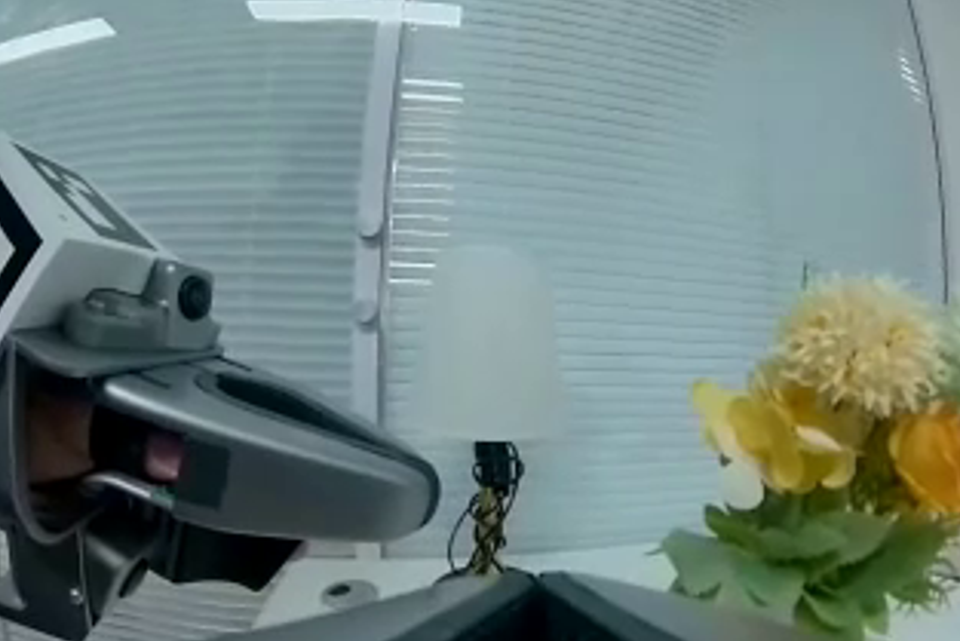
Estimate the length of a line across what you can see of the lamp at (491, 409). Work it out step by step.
Physical size ≈ 12.9 cm
Opposite edges: (421, 409), (565, 409)
Size in pixels = 565 - 421 = 144 px
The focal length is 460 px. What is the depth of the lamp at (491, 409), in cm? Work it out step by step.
Distance from the camera = focal length * physical size / size in pixels = 460 * 12.9 / 144 = 41.2 cm
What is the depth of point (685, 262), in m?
0.656
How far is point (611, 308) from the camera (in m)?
0.634
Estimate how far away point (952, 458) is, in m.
0.116
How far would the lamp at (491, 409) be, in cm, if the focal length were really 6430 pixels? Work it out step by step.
Distance from the camera = focal length * physical size / size in pixels = 6430 * 12.9 / 144 = 576.0 cm
